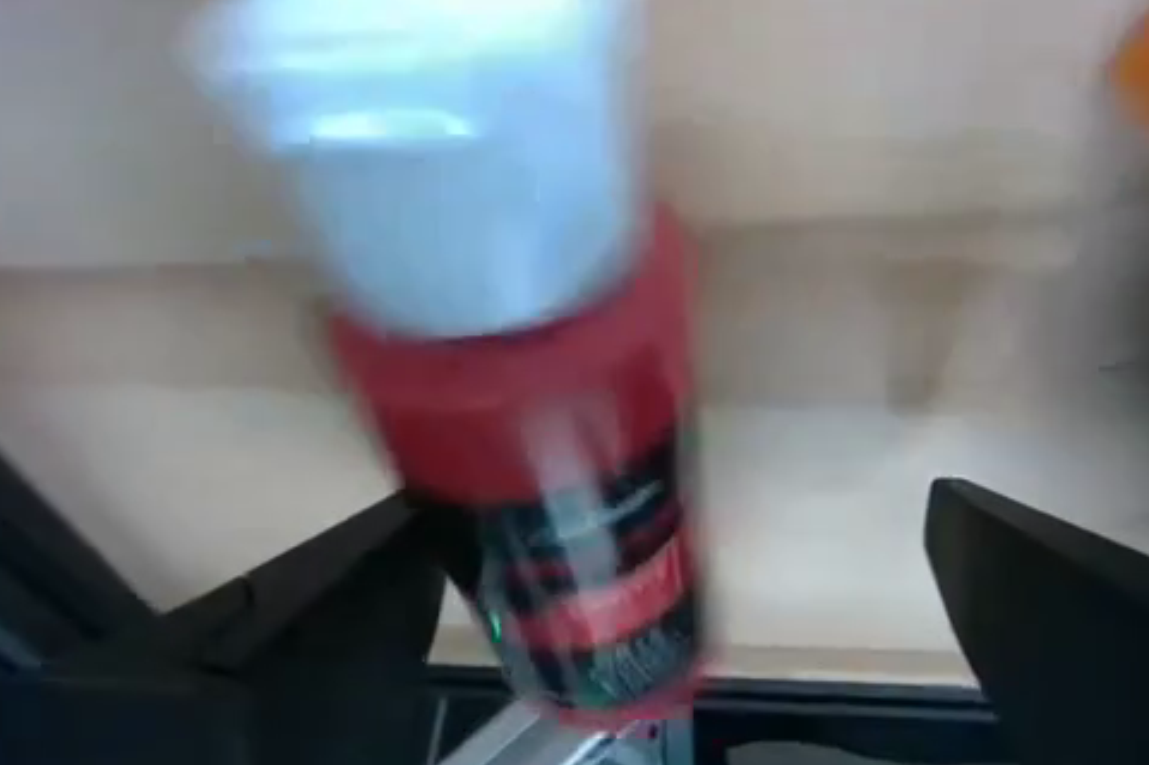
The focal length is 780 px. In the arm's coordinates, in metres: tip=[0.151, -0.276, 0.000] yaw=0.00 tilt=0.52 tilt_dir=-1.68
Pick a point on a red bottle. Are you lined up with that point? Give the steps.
Red bottle: pixel (548, 485)
Where the gripper would land: (695, 507)
Offset right in the picture ≈ -0.017 m
Offset up in the picture ≈ 0.029 m
Picture right, in the arm's axes = (cos(yaw), sin(yaw)) = (cos(0.00), sin(0.00)) = (1.000, 0.000)
Picture up, in the arm's axes = (-sin(yaw), cos(yaw)) = (0.000, 1.000)
Move = offset right * picture right + offset up * picture up = -0.017 * (1.000, 0.000) + 0.029 * (0.000, 1.000) = (-0.017, 0.029) m
Goal = tip + move = (0.151, -0.276) + (-0.017, 0.029) = (0.134, -0.247) m
Length of the move = sqrt((-0.017)^2 + 0.029^2) = 0.034 m
Lined up (within 0.02 m)? 0.034 >= 0.02, so no
